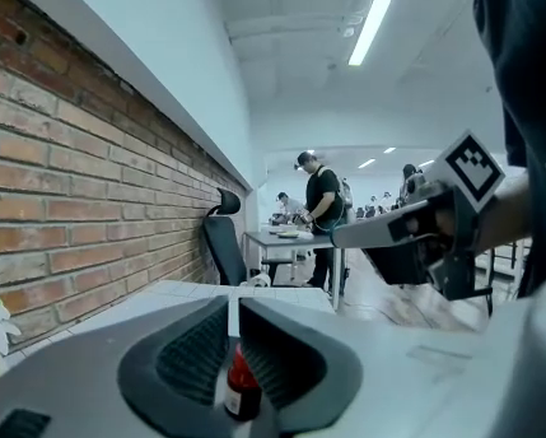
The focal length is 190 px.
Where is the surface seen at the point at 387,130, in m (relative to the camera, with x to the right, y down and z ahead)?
(2.002, -1.441, 2.977)

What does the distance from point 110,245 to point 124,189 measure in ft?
0.598

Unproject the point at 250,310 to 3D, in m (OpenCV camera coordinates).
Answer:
(-0.010, 0.047, 0.095)

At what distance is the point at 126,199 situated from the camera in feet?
1.612

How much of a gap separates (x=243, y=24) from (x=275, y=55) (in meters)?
0.822

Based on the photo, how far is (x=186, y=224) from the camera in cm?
93.2

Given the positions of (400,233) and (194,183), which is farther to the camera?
(194,183)

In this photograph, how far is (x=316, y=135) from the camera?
3.046 meters

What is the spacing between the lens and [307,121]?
3.013 metres

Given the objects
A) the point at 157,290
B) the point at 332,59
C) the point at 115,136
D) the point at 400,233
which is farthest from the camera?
the point at 332,59

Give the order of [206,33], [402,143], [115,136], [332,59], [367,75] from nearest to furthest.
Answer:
[115,136] → [206,33] → [332,59] → [367,75] → [402,143]

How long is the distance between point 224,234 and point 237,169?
2.398 feet

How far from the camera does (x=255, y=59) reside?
2050 millimetres

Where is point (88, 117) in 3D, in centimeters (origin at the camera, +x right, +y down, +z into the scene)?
(-46.4, -26.2, 31.3)

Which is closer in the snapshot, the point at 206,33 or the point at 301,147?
the point at 206,33

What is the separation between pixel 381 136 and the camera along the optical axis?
3.000 metres

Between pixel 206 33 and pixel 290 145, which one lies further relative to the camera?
pixel 290 145

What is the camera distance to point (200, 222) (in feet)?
3.713

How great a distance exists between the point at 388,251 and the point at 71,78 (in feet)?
2.316

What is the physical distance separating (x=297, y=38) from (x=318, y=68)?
68.0cm

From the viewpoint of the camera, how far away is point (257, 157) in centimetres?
310.2

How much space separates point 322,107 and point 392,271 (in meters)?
3.424

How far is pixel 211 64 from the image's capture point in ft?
3.069
